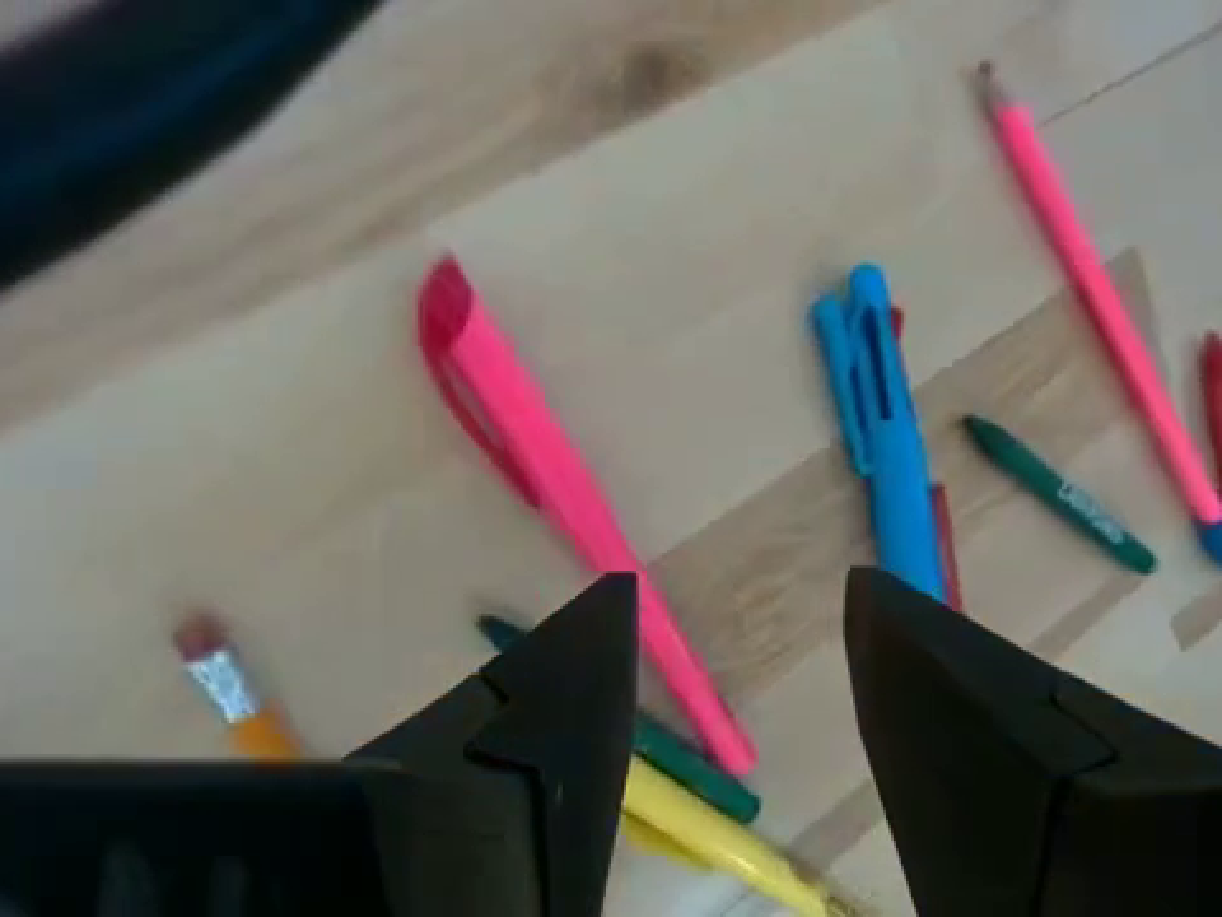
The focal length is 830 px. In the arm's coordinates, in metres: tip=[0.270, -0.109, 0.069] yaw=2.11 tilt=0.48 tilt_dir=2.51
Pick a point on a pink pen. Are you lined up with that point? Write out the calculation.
Pink pen: pixel (540, 472)
Spot straight below the gripper: (570, 503)
Gap right in the picture ≈ -0.007 m
Gap up in the picture ≈ 0.008 m
Picture right, in the arm's axes = (cos(yaw), sin(yaw)) = (cos(2.11), sin(2.11)) = (-0.513, 0.858)
Picture up, in the arm's axes = (-sin(yaw), cos(yaw)) = (-0.858, -0.513)
Move = gap right × picture right + gap up × picture up = -0.007 × (-0.513, 0.858) + 0.008 × (-0.858, -0.513) = (-0.003, -0.010) m
New position = tip + move = (0.270, -0.109) + (-0.003, -0.010) = (0.267, -0.119) m
Length of the move = √((-0.003)² + (-0.010)²) = 0.010 m
Lined up (within 0.02 m)? 0.010 < 0.02, so yes
